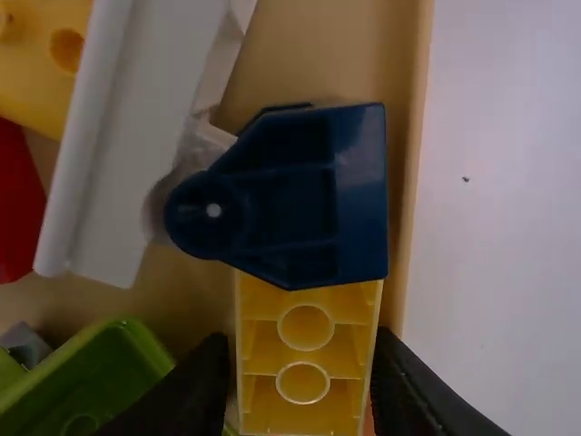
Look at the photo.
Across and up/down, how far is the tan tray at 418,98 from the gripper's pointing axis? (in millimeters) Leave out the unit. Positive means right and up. +29, +62
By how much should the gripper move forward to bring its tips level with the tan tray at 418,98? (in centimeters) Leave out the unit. 2.1
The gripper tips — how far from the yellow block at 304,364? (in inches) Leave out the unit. 0.4
